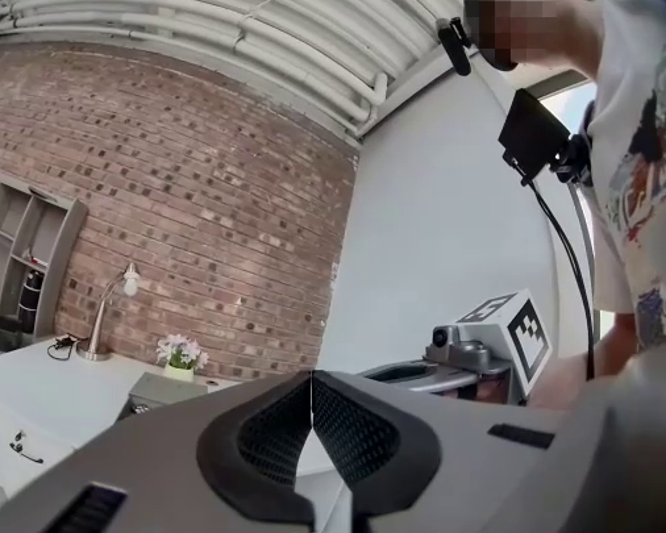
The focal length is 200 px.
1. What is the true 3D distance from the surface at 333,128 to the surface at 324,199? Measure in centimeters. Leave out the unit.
71.4
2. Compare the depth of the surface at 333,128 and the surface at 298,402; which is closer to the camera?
surface at 298,402
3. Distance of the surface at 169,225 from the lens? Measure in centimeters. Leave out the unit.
74.4
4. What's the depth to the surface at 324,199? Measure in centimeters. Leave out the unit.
129.4
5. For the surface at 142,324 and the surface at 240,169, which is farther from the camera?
surface at 240,169
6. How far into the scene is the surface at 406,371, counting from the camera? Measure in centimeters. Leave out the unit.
17.6
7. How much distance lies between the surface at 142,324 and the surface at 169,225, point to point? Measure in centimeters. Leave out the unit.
47.5
